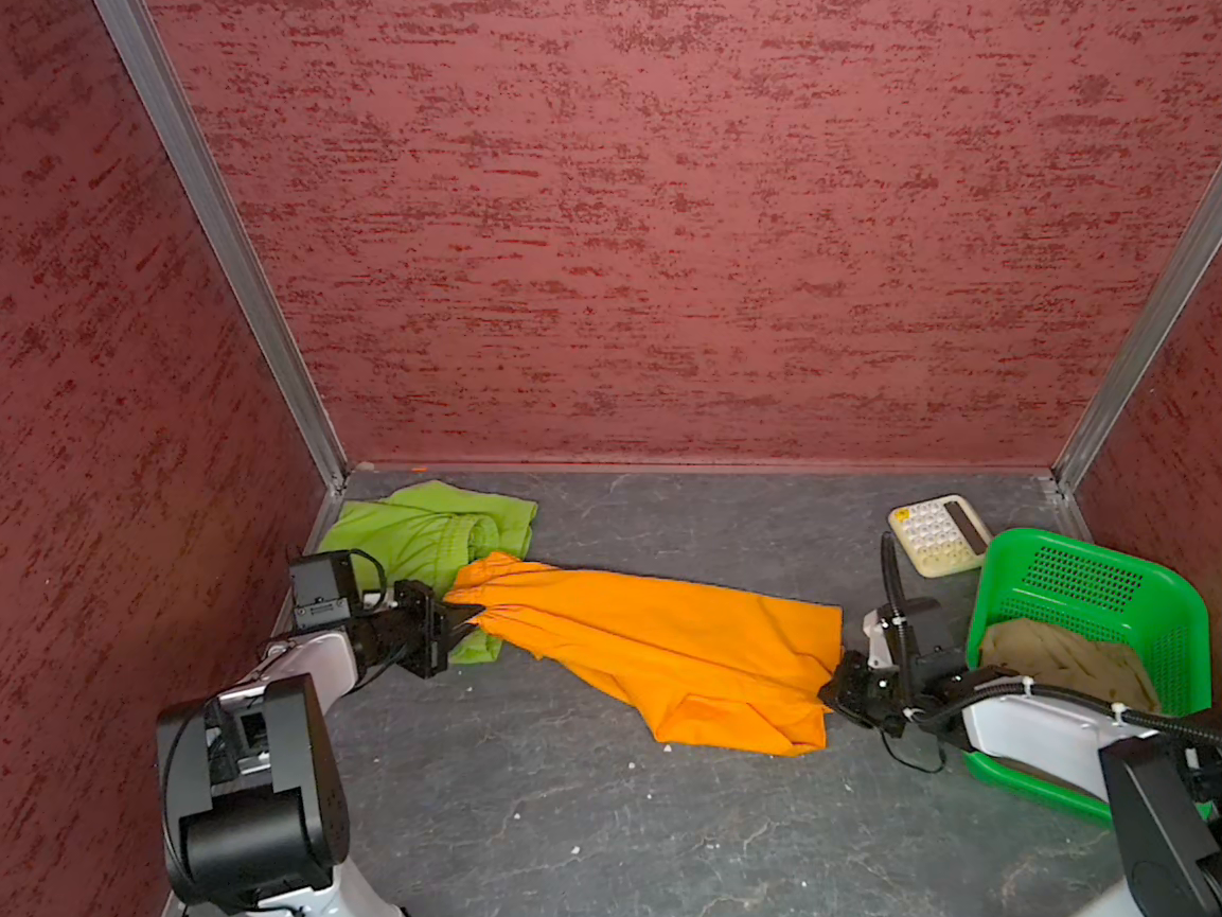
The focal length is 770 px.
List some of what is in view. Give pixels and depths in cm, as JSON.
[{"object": "cream desk calculator", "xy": [941, 536], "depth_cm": 113.9}]
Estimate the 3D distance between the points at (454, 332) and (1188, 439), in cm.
100.6
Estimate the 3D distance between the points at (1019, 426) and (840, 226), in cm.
48.4
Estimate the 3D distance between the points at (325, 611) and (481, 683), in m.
0.284
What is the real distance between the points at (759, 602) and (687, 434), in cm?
32.1
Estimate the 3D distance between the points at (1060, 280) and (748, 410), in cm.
45.9
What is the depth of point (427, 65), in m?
0.821
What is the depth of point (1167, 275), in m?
1.005
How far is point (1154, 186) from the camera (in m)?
0.938
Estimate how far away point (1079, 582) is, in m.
1.059
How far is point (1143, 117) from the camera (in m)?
0.875
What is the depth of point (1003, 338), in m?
1.096
